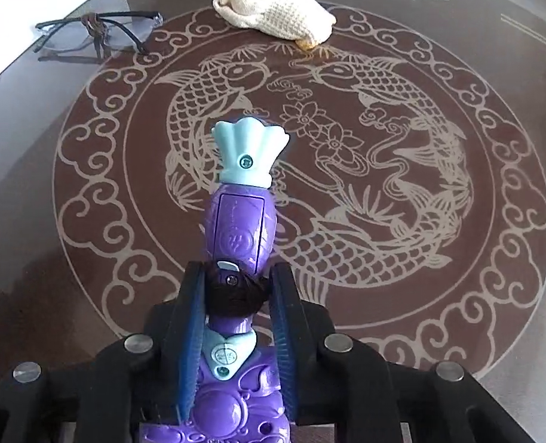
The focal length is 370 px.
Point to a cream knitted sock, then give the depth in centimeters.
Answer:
[267,6], 25.2 centimeters

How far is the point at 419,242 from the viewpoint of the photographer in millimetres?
202

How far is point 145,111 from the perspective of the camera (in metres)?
0.24

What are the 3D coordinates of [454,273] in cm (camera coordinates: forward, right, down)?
(19.4, 10.5, 3.2)

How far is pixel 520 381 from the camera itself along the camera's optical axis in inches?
6.46

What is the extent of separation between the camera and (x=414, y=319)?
0.18 metres

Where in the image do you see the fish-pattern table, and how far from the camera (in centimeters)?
(497,277), 19.2 centimeters

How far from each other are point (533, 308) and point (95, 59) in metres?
0.38

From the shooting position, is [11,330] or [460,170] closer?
[11,330]

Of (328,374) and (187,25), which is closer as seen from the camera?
(328,374)

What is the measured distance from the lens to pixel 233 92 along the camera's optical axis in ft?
0.81

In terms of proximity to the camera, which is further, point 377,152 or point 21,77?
point 21,77

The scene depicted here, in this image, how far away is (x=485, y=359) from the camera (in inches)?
6.75

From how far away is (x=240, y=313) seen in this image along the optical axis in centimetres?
11.0

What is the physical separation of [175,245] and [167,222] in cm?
1.5

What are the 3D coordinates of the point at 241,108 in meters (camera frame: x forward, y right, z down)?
(0.241, -0.021, -0.077)

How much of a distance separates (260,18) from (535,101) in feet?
0.85

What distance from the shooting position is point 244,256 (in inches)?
4.40

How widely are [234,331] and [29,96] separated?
272 millimetres

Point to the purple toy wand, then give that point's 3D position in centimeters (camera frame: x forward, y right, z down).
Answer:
[238,229], at (11.3, -1.1, 0.2)
